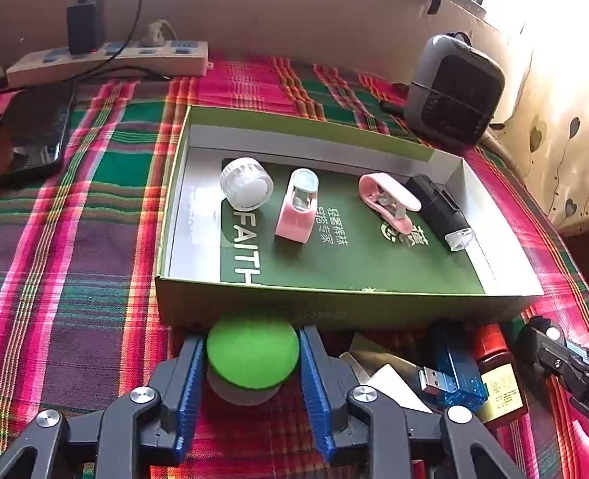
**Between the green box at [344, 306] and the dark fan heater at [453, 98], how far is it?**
roughly 12.6 inches

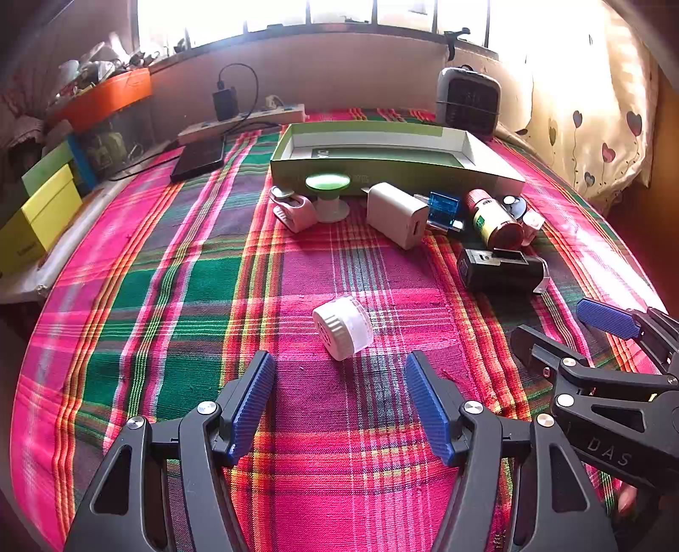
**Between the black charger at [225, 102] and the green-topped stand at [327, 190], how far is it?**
roughly 15.7 inches

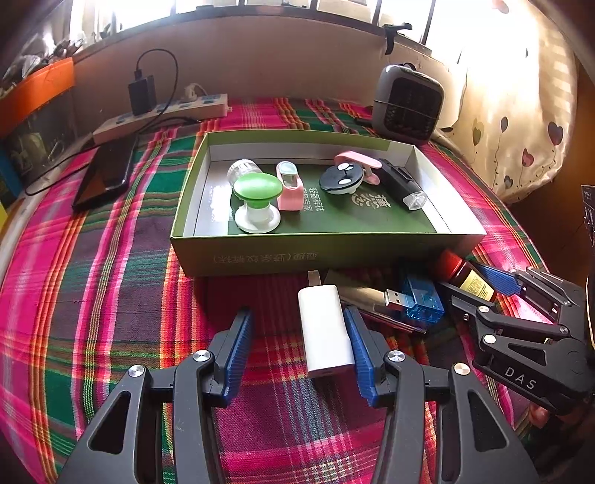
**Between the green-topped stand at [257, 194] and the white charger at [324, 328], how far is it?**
roughly 3.5 inches

